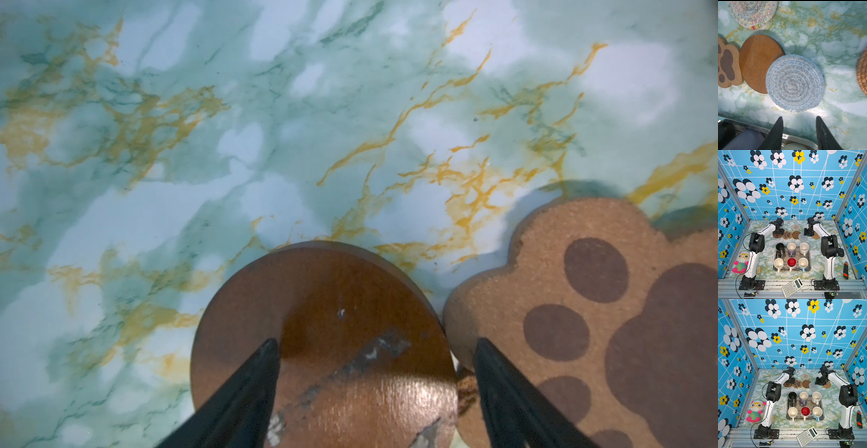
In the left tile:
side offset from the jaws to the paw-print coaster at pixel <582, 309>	right 0.079 m
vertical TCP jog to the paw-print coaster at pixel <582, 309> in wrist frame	up 0.014 m
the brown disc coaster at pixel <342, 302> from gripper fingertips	0.021 m
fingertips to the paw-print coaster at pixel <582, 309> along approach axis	0.006 m
